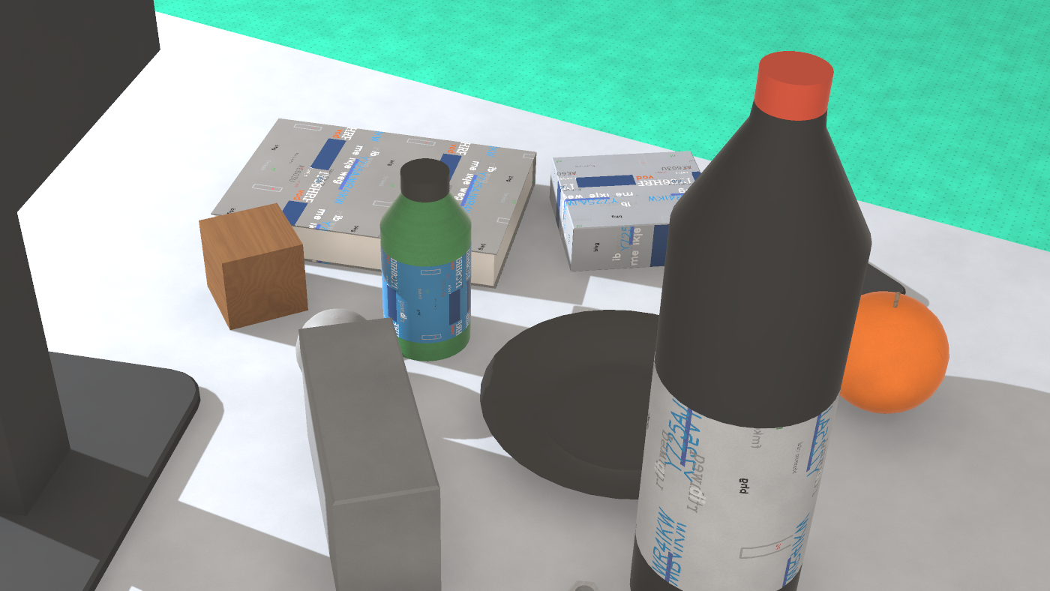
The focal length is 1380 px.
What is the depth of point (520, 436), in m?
0.82
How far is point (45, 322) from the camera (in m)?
0.91
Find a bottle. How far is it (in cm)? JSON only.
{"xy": [427, 264], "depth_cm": 84.5}
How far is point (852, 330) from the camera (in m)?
0.61
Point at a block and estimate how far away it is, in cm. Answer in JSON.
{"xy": [370, 459], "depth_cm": 69.5}
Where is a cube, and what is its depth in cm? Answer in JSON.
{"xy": [254, 265], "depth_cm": 89.0}
